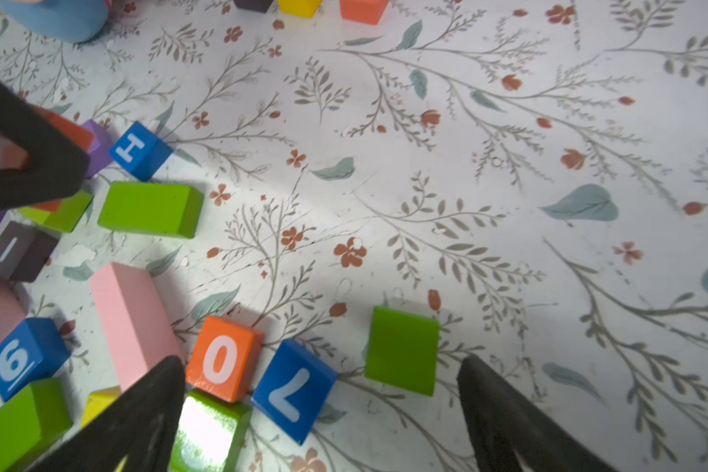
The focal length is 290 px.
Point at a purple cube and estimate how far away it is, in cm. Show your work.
Position in the image: (101, 148)
Opposite edges: (97, 123), (100, 170)
Apparent size = sqrt((100 - 97)^2 + (170 - 123)^2) = 47 px
Physical size ≈ 3.4 cm
Depth = focal length * physical size / apparent size = 290 * 3.4 / 47 = 21.0 cm
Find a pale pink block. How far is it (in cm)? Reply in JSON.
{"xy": [135, 322], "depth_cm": 14.1}
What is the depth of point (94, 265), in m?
0.189
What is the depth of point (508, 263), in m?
0.145
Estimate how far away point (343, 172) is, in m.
0.179
